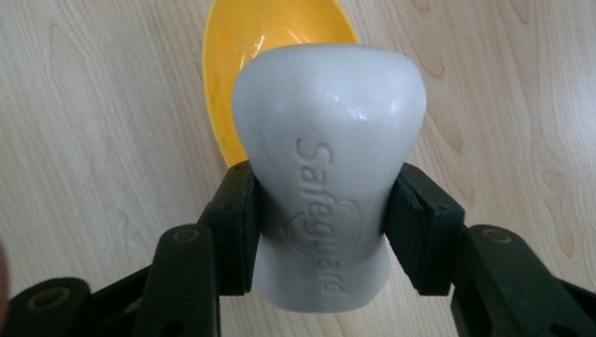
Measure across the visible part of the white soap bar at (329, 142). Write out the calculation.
Physical span ~ 7.7 cm
Edges: (329, 45), (329, 311)
Apparent span = 311 - 45 = 266 px
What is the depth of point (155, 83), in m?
0.19
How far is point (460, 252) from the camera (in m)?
0.07
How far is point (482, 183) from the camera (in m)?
0.20
